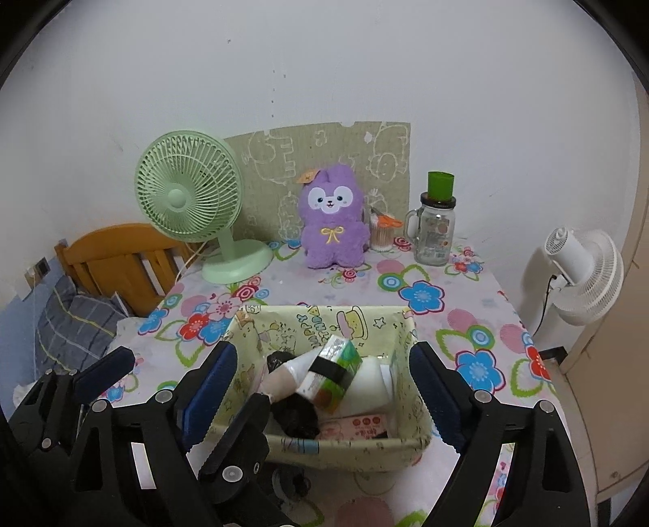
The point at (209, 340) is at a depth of 370 mm.
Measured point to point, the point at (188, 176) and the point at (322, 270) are 311 mm apart.
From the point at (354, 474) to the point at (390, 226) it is 428 mm.
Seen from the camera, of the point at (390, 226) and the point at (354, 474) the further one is the point at (390, 226).
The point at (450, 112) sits 417 mm from the camera.
